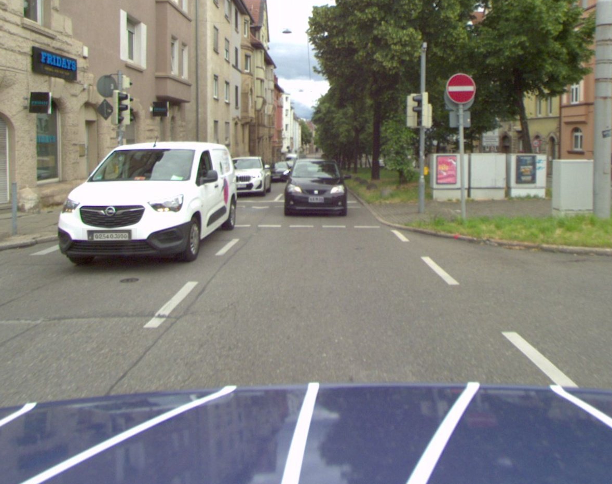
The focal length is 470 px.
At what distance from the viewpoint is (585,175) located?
9.30 meters

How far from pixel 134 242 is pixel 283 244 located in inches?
131

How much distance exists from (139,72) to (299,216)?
10129mm

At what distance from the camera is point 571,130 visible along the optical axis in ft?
107

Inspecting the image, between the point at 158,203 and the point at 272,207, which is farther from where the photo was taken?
the point at 272,207

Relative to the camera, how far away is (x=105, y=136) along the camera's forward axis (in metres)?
15.2

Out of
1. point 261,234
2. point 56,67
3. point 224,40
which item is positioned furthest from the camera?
point 224,40

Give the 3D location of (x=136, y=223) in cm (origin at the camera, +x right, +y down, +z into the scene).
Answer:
(-218, -26, 618)

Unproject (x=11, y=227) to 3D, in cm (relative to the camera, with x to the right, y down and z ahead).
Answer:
(-643, -38, 1056)

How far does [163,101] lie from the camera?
20.5 metres

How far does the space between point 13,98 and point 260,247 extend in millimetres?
7023

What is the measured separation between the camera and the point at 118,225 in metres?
6.16

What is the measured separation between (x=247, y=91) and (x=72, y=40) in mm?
29221

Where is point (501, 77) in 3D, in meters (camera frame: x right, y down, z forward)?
(7.34, -6.15, 16.80)

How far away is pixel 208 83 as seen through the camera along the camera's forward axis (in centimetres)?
2835

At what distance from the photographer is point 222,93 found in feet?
106

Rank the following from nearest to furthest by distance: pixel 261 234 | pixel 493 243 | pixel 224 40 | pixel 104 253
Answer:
1. pixel 104 253
2. pixel 493 243
3. pixel 261 234
4. pixel 224 40

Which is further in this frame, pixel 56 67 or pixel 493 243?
pixel 56 67

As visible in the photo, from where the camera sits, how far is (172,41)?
19420mm

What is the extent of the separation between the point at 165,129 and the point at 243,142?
2086 cm

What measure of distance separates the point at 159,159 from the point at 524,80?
578 inches

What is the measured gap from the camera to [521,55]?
577 inches
